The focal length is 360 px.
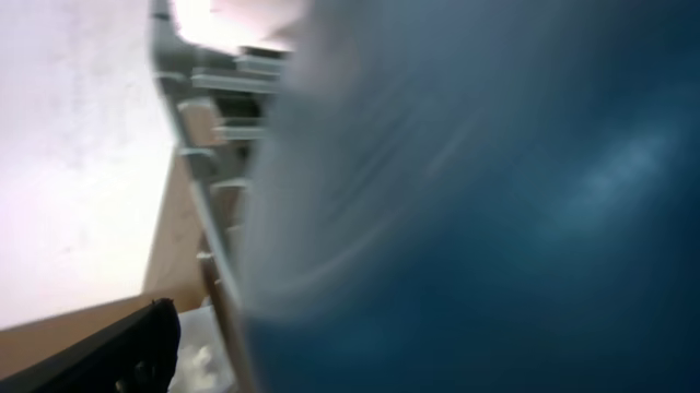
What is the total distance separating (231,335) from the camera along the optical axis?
0.489 meters

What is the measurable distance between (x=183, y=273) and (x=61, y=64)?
0.405 metres

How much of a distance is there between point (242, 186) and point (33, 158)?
474 mm

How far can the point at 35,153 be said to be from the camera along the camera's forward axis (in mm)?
527

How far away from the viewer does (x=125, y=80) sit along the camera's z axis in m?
0.497

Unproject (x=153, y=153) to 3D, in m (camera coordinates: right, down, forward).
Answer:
(-0.346, -0.075, 0.634)

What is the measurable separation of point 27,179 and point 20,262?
0.265 m

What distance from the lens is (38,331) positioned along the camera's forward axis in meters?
0.898

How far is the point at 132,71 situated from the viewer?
1.614ft

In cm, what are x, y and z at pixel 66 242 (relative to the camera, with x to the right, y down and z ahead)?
(-57.7, 9.9, 72.2)

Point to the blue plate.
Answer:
(525,197)

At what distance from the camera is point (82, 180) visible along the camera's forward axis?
61.0 centimetres

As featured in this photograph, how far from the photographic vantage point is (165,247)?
0.782 m

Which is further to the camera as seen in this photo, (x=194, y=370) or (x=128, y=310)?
(x=128, y=310)

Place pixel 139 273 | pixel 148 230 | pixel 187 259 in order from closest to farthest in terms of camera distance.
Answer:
pixel 187 259
pixel 148 230
pixel 139 273

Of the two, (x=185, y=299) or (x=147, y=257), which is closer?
(x=185, y=299)

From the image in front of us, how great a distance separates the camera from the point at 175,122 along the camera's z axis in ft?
0.967

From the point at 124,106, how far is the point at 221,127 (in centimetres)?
37.6
